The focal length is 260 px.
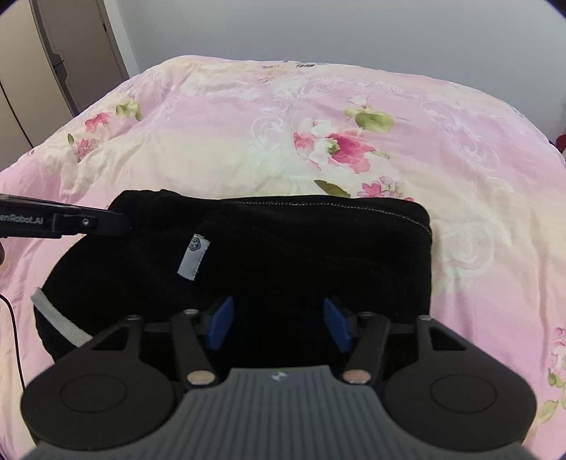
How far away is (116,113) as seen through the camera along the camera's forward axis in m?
0.496

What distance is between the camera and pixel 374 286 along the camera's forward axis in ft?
0.471

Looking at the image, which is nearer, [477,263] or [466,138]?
[477,263]

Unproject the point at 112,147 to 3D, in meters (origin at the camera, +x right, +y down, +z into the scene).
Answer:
(-0.327, -0.178, 0.425)

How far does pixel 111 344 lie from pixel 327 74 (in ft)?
1.937

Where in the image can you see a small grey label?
(194, 257)

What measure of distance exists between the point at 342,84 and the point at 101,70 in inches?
120.89

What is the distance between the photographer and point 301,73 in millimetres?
507

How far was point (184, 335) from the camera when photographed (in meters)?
0.076

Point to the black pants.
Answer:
(301, 255)

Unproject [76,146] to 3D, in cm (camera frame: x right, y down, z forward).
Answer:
(-43.2, -19.4, 41.8)

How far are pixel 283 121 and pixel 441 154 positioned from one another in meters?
0.240

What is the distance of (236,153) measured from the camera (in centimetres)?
33.9

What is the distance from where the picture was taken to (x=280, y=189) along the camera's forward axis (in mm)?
288

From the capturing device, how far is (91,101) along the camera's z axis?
2080mm

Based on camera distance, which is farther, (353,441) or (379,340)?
(379,340)

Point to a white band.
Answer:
(58, 318)

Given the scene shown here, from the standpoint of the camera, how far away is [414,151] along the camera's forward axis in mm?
305

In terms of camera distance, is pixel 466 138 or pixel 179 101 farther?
pixel 179 101

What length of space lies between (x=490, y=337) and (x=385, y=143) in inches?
10.53
